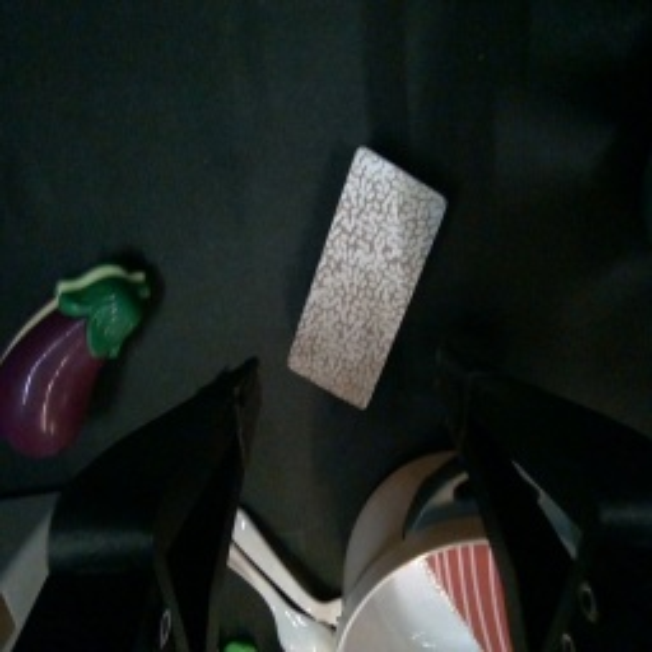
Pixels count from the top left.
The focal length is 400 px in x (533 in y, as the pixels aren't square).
Checking: how far is point (594,159) from my camera right now?
0.162 m.

Can you tell how far point (566,602) is from the camera?
0.081 m.

Point (126,103) is how far from the camera?
0.180 m.

Looking at this photo, what's the depth of point (627,291)?
0.173 m.

